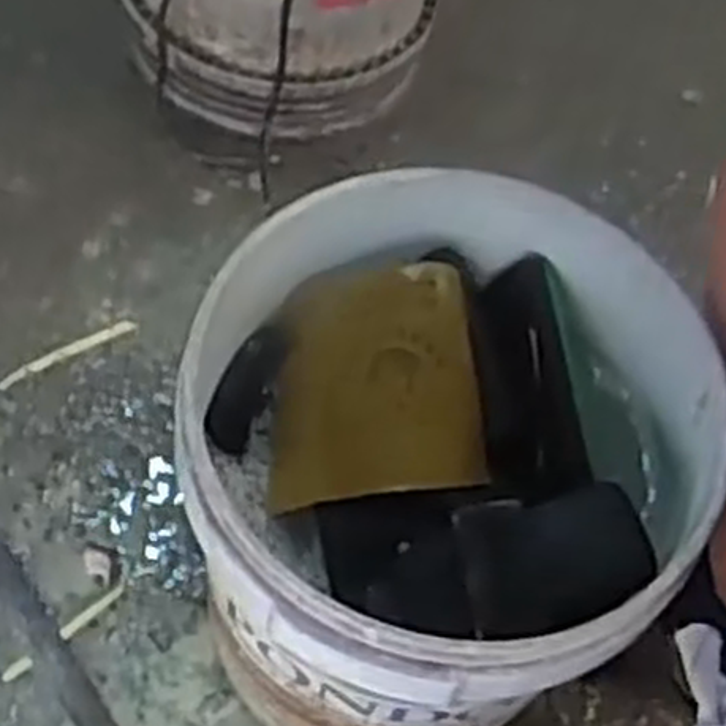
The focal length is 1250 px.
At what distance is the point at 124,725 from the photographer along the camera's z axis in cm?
88.3

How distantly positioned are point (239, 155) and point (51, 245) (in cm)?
20.2

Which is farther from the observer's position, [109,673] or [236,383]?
[109,673]

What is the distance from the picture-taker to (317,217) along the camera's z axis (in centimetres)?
75.9

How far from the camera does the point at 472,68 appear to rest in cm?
128.4

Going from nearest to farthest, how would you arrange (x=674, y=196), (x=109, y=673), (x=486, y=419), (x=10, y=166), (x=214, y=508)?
(x=214, y=508)
(x=486, y=419)
(x=109, y=673)
(x=10, y=166)
(x=674, y=196)

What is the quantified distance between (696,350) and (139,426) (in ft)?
1.532

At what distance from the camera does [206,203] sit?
1135mm

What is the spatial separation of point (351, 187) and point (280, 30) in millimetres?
386

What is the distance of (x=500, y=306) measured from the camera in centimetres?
82.1

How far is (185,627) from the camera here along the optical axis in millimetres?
923

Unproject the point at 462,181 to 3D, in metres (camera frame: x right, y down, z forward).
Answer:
(0.060, -0.110, 0.771)

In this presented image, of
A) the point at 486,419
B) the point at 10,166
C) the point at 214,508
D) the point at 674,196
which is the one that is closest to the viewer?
the point at 214,508

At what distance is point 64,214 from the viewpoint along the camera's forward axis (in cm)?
110.0

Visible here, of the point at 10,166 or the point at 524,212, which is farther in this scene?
the point at 10,166

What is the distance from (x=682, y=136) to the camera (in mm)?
1279

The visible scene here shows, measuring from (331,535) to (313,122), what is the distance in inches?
22.77

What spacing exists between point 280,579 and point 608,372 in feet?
0.956

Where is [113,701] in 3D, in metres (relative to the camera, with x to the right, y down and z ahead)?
(-0.181, 0.246, 0.887)

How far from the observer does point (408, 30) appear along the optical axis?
1167 mm

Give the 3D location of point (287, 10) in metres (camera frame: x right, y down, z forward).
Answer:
(-0.065, -0.300, 1.077)

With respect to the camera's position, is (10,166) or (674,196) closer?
(10,166)

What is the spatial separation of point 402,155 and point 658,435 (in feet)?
1.751
